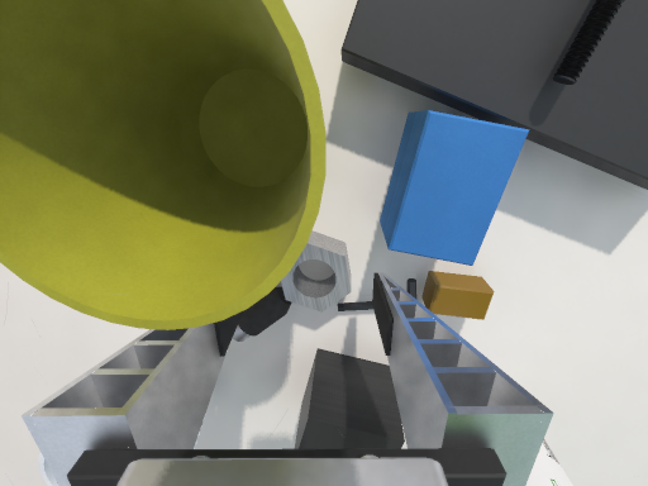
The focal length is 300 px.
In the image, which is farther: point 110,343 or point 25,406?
point 25,406

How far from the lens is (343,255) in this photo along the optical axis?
0.16 meters

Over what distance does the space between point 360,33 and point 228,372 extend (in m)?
0.23

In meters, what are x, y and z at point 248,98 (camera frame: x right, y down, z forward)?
(-0.038, -0.072, 0.151)

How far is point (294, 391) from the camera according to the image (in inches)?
9.08

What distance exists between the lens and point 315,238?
17.0 cm

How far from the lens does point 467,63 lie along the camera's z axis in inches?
4.67

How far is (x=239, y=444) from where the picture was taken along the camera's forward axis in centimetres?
25.9

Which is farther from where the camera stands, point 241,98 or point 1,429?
point 1,429

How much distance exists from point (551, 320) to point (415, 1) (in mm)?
193

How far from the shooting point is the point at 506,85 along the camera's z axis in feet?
0.40

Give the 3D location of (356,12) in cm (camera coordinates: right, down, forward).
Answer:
(1.2, -8.8, 11.5)

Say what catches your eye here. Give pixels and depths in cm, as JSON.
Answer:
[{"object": "plug", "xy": [262, 314], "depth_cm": 18.2}, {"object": "cube", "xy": [348, 405], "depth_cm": 17.6}, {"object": "nut", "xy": [319, 289], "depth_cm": 18.2}, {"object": "cup", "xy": [156, 155], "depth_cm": 12.9}, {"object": "block", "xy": [447, 184], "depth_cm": 12.1}, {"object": "hex key", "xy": [367, 304], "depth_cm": 19.1}]

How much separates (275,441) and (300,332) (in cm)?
11.7

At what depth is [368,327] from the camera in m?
0.20

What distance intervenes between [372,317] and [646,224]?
0.519 ft

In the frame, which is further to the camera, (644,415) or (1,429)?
(1,429)

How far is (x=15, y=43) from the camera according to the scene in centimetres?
7.4
